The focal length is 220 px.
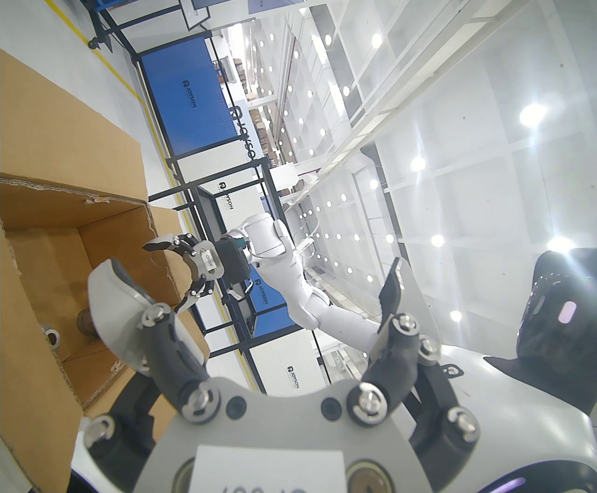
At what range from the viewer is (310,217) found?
651.7cm

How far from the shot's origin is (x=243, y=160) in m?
3.19

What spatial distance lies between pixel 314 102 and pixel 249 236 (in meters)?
5.68

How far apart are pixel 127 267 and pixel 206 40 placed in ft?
13.29

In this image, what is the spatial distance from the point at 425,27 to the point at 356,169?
2.88m

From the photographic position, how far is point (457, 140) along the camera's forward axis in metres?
3.36

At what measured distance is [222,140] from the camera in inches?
122.41

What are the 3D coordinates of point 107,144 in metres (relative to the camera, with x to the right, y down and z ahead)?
(-0.277, -0.165, 0.330)

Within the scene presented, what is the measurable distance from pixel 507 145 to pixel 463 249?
5.581 ft

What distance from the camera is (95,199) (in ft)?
1.05

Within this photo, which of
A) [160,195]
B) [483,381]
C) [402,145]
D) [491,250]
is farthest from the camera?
[402,145]

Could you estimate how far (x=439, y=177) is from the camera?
3.81 m

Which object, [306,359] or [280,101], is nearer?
[306,359]

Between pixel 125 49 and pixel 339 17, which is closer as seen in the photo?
pixel 125 49

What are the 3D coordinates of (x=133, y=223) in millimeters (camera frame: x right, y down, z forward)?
(-318, -56, 456)

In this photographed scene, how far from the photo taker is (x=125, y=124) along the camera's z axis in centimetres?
217.9

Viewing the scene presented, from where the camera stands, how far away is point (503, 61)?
239.0 centimetres

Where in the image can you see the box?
[71, 225]
